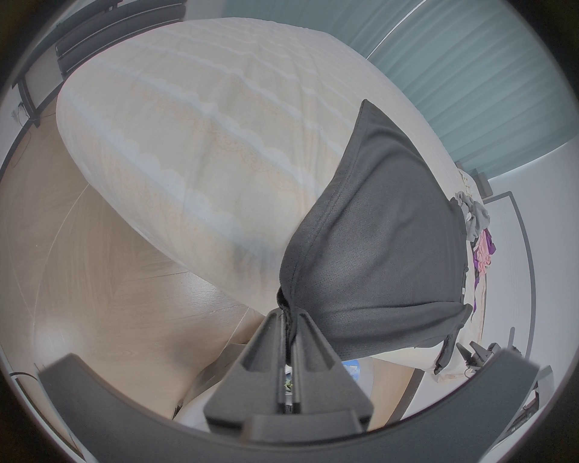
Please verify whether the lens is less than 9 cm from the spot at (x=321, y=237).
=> no
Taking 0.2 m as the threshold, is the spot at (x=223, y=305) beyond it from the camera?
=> yes
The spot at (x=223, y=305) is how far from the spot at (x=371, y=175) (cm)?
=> about 52.2 cm
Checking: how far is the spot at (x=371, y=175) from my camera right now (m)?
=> about 0.172 m
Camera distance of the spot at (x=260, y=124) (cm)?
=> about 13.7 cm
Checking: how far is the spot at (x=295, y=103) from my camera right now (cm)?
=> about 16.5 cm
